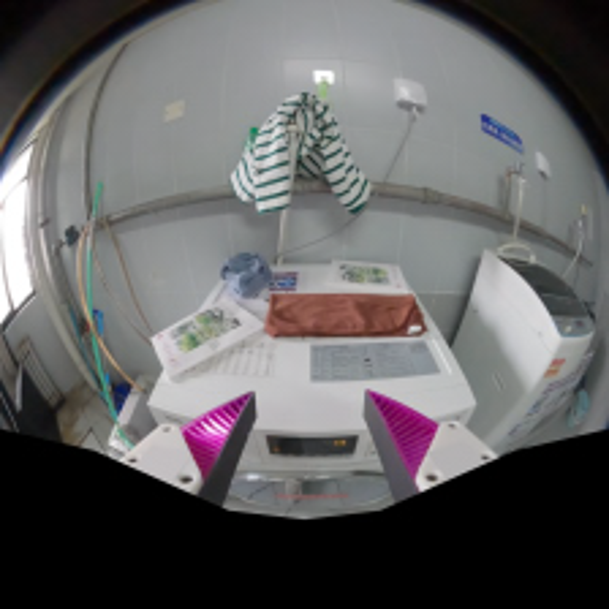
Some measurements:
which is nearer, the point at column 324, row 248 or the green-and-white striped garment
the green-and-white striped garment

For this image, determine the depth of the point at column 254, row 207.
0.746 meters

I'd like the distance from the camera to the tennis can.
not in view

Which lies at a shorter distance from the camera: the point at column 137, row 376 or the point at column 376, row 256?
the point at column 376, row 256

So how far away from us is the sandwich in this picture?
not in the image

